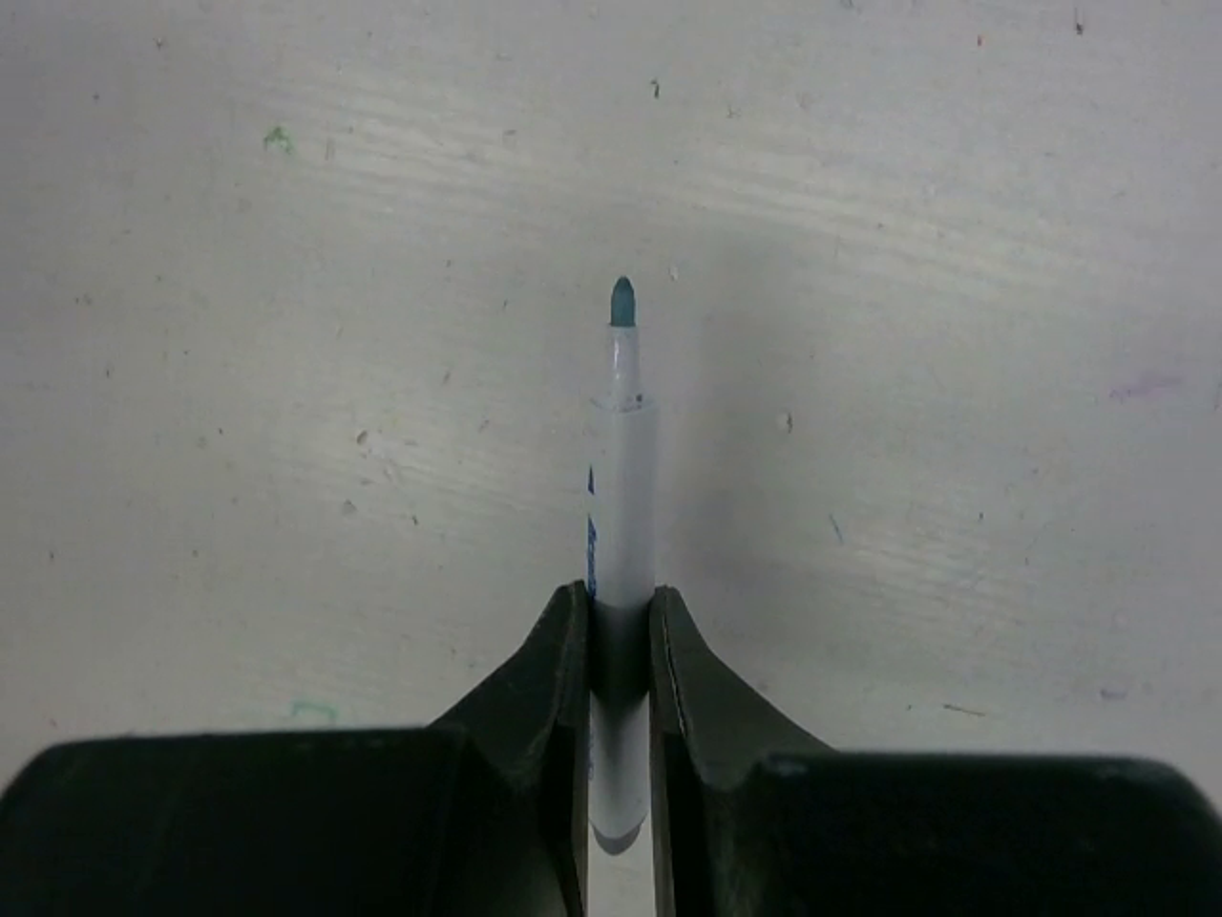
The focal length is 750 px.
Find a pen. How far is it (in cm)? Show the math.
Location: (617, 524)
Edge pixels: (588, 564), (654, 566)
Apparent size = sqrt((654 - 588)**2 + (566 - 564)**2) = 66 px
True size ~ 1.3 cm
Distance from the camera = focal length * true size / apparent size = 750 * 1.3 / 66 = 14.8 cm
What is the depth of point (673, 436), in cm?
17.1
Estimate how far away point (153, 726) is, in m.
0.214
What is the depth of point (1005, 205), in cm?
15.0
